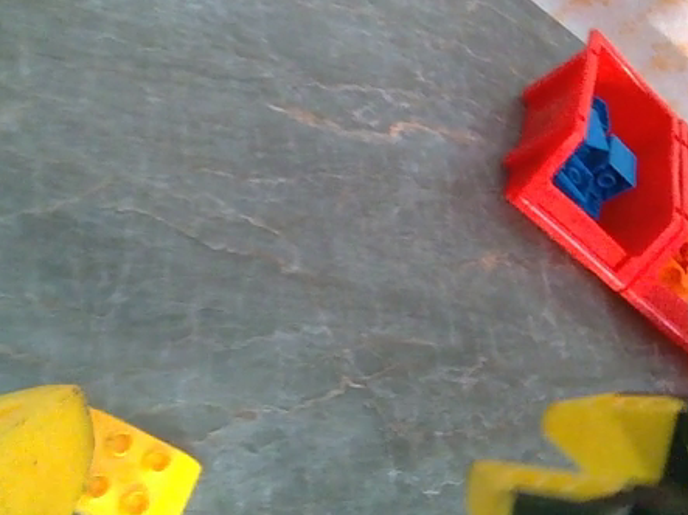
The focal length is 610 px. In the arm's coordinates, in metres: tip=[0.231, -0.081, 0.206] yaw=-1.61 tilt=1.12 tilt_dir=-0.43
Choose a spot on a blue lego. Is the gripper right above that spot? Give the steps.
Blue lego: at (597, 174)
Going straight down, the gripper lands at: (68, 492)
Gap right in the picture ≈ 0.330 m
Gap up in the picture ≈ 0.240 m
Picture right, in the arm's axes = (cos(yaw), sin(yaw)) = (cos(-1.61), sin(-1.61)) = (-0.039, -0.999)
Picture up, in the arm's axes = (-sin(yaw), cos(yaw)) = (0.999, -0.039)
Move = gap right · picture right + gap up · picture up = 0.330 · (-0.039, -0.999) + 0.240 · (0.999, -0.039) = (0.227, -0.339) m
Goal = tip + move = (0.231, -0.081) + (0.227, -0.339) = (0.458, -0.420) m
Length of the move = √(0.227² + (-0.339)²) = 0.408 m
Lined up (within 0.02 m)? 0.408 ≥ 0.02, so no
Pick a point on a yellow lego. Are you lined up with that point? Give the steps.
Yellow lego: at (142, 480)
Going straight down, the gripper lands at: (68, 492)
Gap right in the picture ≈ 0.021 m
Gap up in the picture ≈ 0.004 m
Picture right, in the arm's axes = (cos(yaw), sin(yaw)) = (cos(-1.61), sin(-1.61)) = (-0.039, -0.999)
Picture up, in the arm's axes = (-sin(yaw), cos(yaw)) = (0.999, -0.039)
Move = gap right · picture right + gap up · picture up = 0.021 · (-0.039, -0.999) + 0.004 · (0.999, -0.039) = (0.003, -0.021) m
Goal = tip + move = (0.231, -0.081) + (0.003, -0.021) = (0.234, -0.102) m
Length of the move = √(0.003² + (-0.021)²) = 0.021 m
Lined up (within 0.02 m)? 0.021 ≥ 0.02, so no
